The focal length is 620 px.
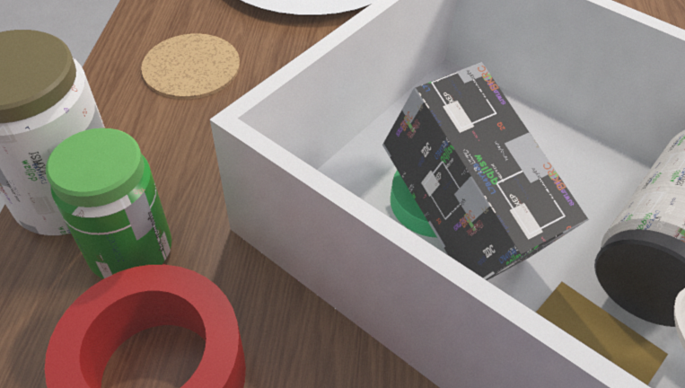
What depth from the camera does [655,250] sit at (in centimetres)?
39.9

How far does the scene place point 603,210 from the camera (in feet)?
1.685

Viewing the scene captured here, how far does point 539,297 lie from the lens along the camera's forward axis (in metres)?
0.460

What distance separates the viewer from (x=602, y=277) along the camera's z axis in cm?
44.4

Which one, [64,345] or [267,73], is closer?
[64,345]

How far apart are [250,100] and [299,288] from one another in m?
0.144

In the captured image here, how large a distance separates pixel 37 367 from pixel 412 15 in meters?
0.391

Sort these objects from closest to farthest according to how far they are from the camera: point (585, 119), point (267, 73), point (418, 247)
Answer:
1. point (418, 247)
2. point (585, 119)
3. point (267, 73)

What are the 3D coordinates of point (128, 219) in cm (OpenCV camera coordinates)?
(-14.0, 1.7, 40.7)

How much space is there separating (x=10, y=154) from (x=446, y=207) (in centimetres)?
29.6

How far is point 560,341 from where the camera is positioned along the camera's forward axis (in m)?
0.310

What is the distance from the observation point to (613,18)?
0.493 meters

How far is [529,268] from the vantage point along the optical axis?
0.476 meters

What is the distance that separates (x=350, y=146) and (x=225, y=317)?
215 mm

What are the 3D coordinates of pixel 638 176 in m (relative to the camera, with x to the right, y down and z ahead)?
(0.253, -0.015, 0.539)

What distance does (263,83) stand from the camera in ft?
1.394

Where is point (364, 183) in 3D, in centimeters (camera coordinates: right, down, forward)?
(1.8, -0.9, 52.4)

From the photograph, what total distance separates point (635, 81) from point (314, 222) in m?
0.303

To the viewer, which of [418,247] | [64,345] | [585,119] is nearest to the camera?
[418,247]

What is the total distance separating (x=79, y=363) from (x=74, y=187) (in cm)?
10.7

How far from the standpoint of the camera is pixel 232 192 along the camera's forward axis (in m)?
0.448

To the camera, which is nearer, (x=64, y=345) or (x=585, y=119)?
(x=64, y=345)
